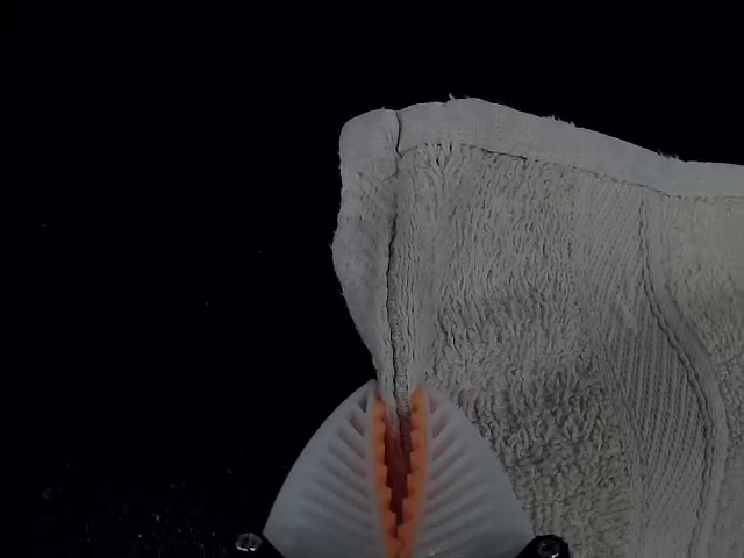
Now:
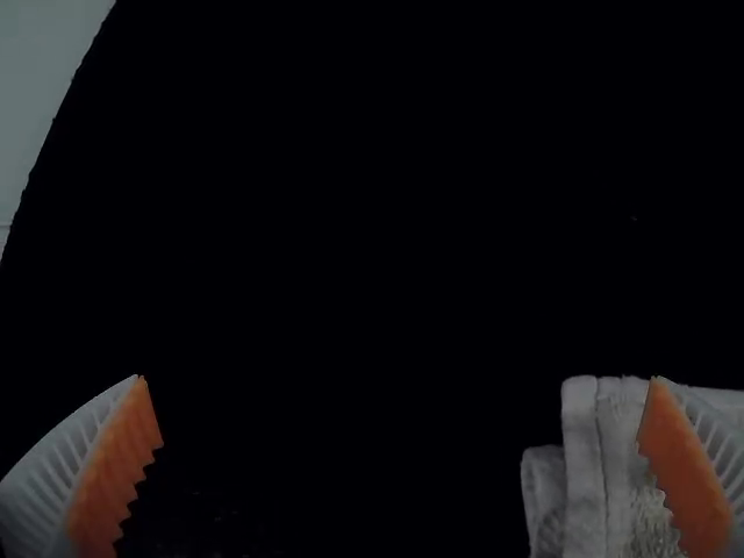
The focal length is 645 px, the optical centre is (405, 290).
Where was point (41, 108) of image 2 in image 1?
out of view
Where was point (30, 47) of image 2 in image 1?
out of view
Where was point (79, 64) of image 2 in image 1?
out of view
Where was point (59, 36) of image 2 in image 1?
out of view
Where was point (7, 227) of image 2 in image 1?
out of view
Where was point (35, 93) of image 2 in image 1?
out of view
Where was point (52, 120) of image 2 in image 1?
out of view
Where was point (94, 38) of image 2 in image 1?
out of view
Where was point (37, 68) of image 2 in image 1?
out of view
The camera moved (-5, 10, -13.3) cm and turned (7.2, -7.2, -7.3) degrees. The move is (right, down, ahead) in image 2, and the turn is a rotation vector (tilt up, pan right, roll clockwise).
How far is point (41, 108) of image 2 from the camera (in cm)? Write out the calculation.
Match in image 1: out of view, so can't triangulate
Depth ≈ 34.4 cm
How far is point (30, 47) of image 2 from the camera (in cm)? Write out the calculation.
Match in image 1: out of view, so can't triangulate
Depth ≈ 38.1 cm
